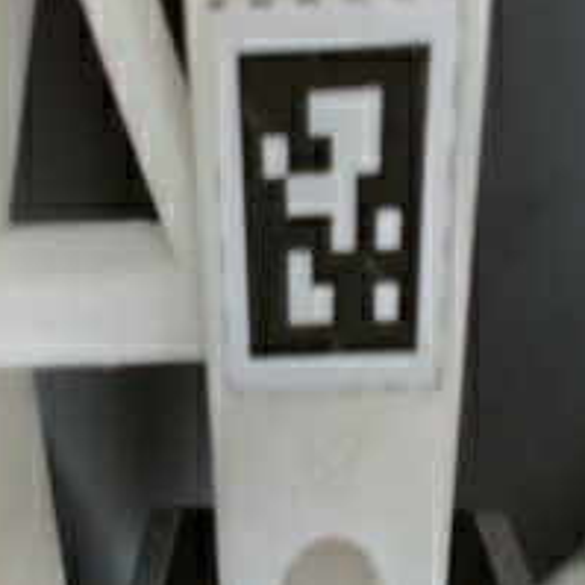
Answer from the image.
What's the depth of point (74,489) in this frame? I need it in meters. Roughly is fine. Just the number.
0.14
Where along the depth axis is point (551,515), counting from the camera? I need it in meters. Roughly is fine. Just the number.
0.13
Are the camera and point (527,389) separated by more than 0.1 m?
yes
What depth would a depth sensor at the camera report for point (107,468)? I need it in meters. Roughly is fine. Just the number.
0.14
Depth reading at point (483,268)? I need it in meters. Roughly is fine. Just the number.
0.12
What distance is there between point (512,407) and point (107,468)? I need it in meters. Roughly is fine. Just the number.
0.11
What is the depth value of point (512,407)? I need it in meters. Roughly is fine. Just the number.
0.13
